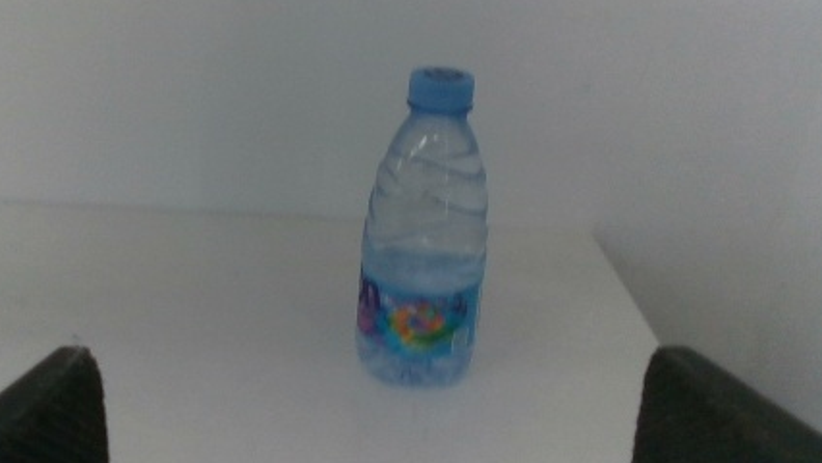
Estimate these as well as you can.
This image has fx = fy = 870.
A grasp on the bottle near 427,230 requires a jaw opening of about 6 cm.
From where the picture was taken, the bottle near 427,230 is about 44 cm away.
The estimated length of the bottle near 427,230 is 17 cm.
